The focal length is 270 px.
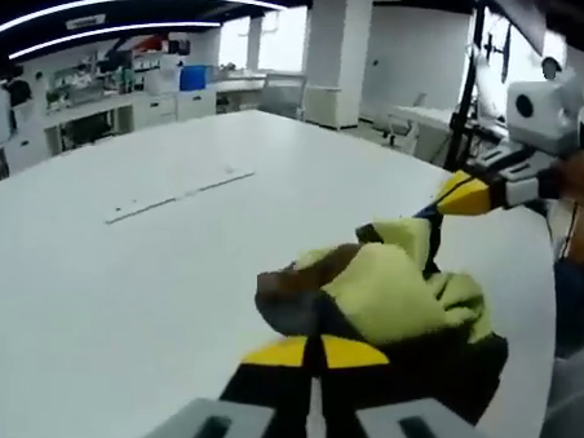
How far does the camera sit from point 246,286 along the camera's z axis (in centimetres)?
27.9

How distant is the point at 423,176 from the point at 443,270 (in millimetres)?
355

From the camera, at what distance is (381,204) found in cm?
45.4

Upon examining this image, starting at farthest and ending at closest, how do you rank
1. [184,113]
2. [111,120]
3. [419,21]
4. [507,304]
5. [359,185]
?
[419,21] → [111,120] → [184,113] → [359,185] → [507,304]

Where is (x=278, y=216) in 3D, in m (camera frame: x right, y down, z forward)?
(-0.020, -0.004, 0.403)

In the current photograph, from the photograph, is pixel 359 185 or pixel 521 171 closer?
pixel 521 171

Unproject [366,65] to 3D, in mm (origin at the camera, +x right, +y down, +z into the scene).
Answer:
(1398, -3010, 4588)

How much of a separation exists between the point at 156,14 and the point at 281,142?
682.2cm

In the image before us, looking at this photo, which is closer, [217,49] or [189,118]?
[189,118]

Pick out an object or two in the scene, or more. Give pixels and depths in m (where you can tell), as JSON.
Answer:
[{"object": "white worktop", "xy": [79, 293]}, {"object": "garment", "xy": [396, 300], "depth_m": 0.143}]

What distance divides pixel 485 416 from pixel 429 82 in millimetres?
5030

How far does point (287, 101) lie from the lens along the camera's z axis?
8.499 ft

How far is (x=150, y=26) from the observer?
471.5cm

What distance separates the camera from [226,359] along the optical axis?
0.665 ft

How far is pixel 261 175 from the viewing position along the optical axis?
53.1 centimetres

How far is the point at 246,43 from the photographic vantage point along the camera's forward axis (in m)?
5.582

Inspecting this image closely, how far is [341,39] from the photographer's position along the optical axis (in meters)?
3.622

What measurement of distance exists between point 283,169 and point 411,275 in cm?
44.4
